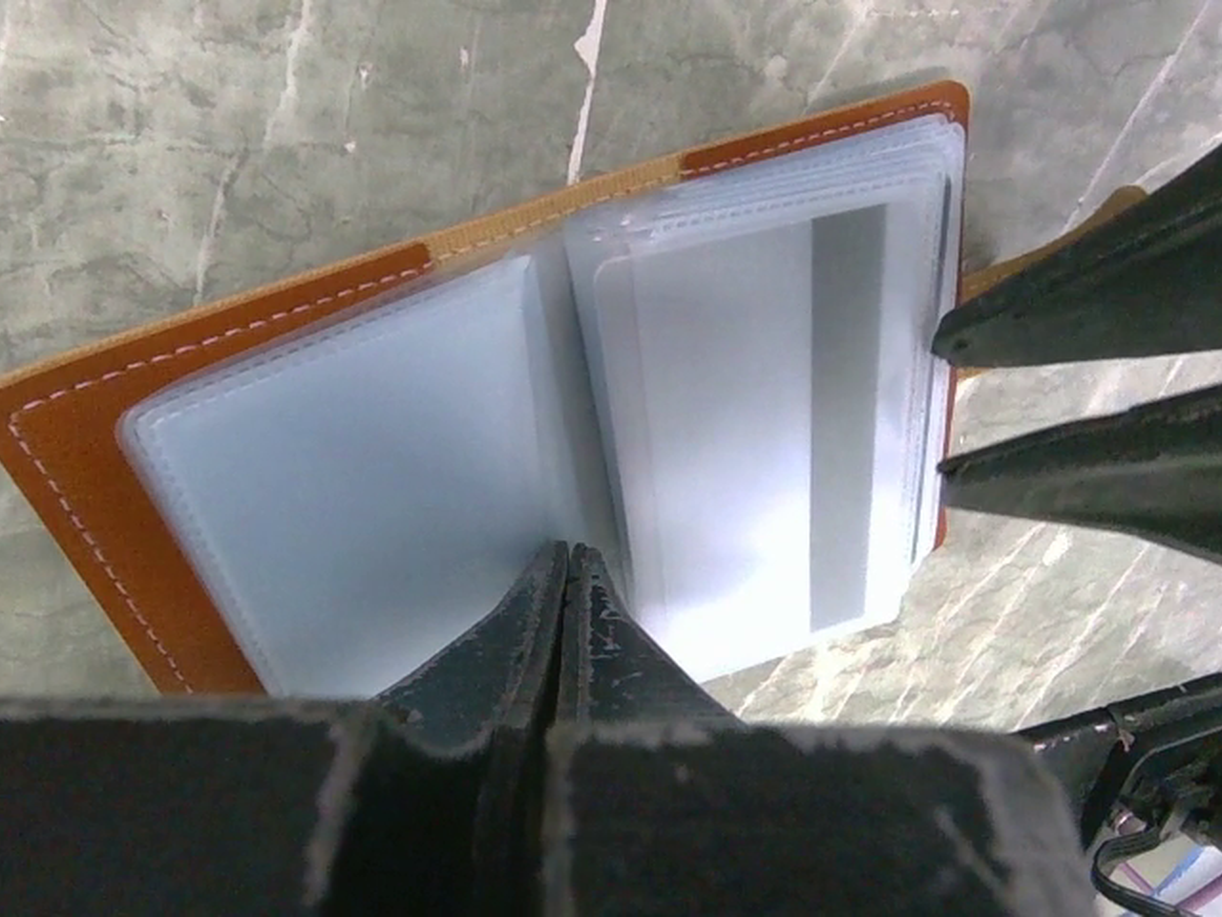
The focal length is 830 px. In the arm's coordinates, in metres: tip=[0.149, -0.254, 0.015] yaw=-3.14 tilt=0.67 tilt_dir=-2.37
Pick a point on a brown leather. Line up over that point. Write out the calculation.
Brown leather: pixel (52, 409)
Going straight down, the gripper lands at: (556, 545)
Error right in the picture ≈ -0.071 m
Error up in the picture ≈ 0.040 m
Picture right, in the arm's axes = (cos(yaw), sin(yaw)) = (cos(-3.14), sin(-3.14)) = (-1.000, -0.002)
Picture up, in the arm's axes = (-sin(yaw), cos(yaw)) = (0.002, -1.000)
Move = error right × picture right + error up × picture up = -0.071 × (-1.000, -0.002) + 0.040 × (0.002, -1.000) = (0.071, -0.040) m
Target = tip + move = (0.149, -0.254) + (0.071, -0.040) = (0.220, -0.294) m
Length of the move = √(0.071² + (-0.040)²) = 0.081 m
Lined up already (within 0.02 m)? 0.081 ≥ 0.02, so no
